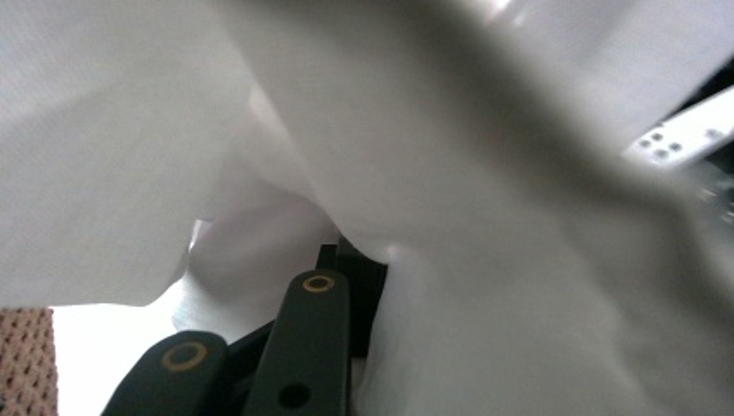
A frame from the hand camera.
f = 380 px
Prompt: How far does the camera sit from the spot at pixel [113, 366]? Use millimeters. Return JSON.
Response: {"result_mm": 278}

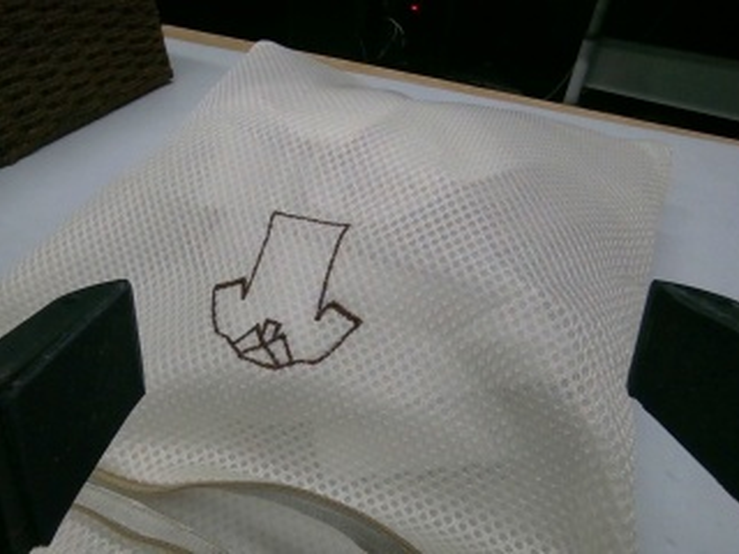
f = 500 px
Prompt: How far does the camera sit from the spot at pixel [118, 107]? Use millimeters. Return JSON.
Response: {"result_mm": 432}

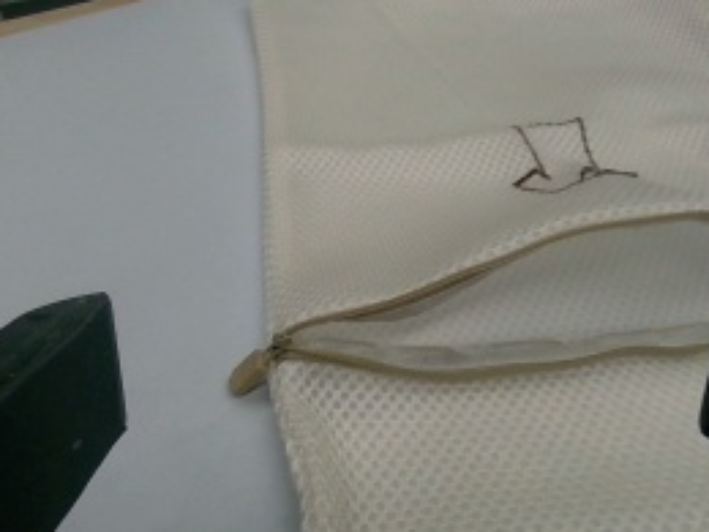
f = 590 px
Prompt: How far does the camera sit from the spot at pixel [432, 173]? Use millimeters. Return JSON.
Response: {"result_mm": 270}

